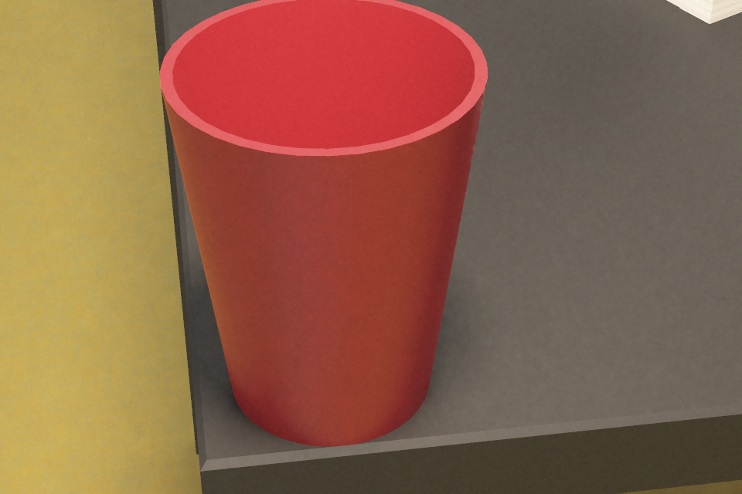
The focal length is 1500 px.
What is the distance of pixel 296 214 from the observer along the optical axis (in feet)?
1.128

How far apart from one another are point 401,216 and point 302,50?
71mm

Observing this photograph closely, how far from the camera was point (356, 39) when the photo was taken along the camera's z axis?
0.397 metres

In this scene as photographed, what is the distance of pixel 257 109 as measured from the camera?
1.317ft

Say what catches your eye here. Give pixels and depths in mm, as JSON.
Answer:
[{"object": "cup", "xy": [326, 222], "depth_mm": 345}]

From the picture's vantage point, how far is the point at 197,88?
38.1 cm

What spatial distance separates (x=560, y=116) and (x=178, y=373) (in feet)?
3.834

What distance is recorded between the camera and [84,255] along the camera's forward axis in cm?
183.1

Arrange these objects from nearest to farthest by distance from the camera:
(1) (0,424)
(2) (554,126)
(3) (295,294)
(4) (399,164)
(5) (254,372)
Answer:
1. (4) (399,164)
2. (3) (295,294)
3. (5) (254,372)
4. (2) (554,126)
5. (1) (0,424)

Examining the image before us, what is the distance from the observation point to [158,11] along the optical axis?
1.251 m

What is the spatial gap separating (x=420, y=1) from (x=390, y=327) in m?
0.263

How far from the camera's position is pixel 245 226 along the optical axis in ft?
1.155

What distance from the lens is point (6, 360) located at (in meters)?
1.673

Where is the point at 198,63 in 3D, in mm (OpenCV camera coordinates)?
(-44, -46, 379)

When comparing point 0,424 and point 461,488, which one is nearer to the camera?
point 461,488

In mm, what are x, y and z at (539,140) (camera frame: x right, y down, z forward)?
(59, -37, 523)

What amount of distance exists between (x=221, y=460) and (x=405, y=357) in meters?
0.057
